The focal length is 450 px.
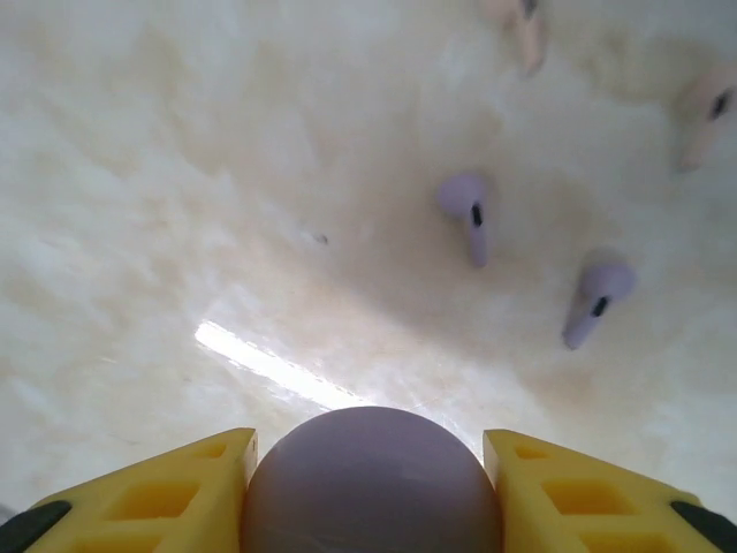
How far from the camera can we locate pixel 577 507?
2.79 inches

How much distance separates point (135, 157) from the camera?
0.177 metres

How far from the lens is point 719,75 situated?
0.485 feet

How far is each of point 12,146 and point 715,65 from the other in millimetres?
263

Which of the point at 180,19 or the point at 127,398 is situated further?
the point at 127,398

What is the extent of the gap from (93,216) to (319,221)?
0.307 feet

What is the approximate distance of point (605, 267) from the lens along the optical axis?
0.516 ft

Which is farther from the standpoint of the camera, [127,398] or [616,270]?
[127,398]

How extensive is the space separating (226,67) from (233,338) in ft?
0.340

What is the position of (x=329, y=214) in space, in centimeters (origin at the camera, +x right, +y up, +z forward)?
(-1.5, 2.5, 17.0)

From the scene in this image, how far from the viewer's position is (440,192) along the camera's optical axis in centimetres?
16.2

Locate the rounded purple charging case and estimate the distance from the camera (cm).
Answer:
[371, 501], 7.3 cm

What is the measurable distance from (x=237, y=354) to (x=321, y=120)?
9.6 centimetres

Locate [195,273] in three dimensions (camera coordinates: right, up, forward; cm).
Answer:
(-6.9, 0.3, 17.9)

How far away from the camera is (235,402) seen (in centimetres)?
18.4

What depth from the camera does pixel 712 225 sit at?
0.508ft

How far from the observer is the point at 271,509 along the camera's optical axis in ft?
0.243

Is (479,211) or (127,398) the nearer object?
(479,211)
